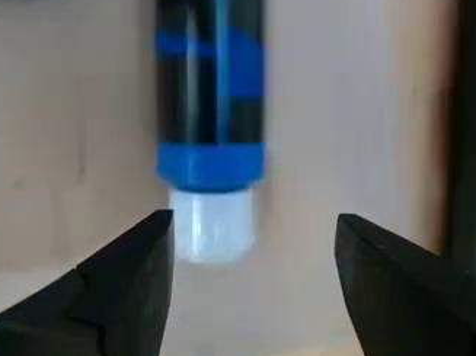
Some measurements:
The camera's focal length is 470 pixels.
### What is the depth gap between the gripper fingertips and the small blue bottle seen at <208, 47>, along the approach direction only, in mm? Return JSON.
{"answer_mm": 33}

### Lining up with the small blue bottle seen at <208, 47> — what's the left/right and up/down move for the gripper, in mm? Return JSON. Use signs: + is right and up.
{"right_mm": -11, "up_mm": 37}

